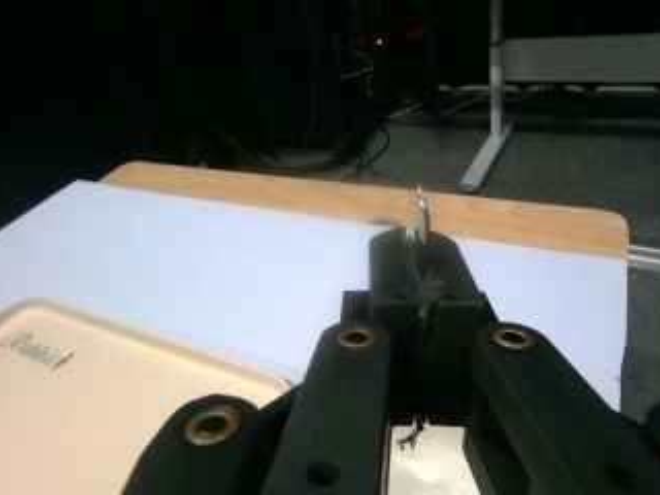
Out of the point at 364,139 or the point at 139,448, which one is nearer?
the point at 139,448

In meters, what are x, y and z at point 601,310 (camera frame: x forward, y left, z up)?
(0.339, -0.216, -0.050)

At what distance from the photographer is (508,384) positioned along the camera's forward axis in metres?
0.06

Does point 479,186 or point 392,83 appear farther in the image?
point 392,83

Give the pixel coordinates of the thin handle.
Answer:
(421, 219)

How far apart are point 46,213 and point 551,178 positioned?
1.45 meters

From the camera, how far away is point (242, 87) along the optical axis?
1.57 m

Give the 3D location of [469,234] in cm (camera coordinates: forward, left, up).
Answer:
(47.1, -15.0, 1.4)

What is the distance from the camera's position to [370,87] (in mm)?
2050

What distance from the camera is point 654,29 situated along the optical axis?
4.367ft

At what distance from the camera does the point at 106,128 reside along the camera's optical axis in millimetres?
1384

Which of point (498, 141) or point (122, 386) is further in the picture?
point (498, 141)

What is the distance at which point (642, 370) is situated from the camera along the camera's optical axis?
0.92m

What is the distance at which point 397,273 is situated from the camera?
0.09 meters

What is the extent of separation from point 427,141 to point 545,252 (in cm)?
157.2

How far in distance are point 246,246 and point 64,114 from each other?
1056mm

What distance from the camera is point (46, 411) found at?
1.300ft

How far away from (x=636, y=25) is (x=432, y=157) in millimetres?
789
